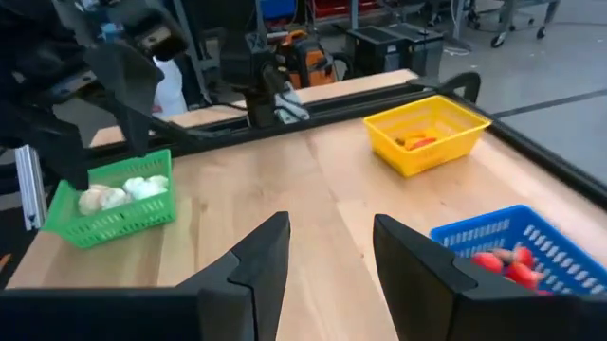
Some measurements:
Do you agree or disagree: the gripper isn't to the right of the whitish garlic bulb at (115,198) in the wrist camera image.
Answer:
Disagree.
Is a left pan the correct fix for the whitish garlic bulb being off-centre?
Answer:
Yes.
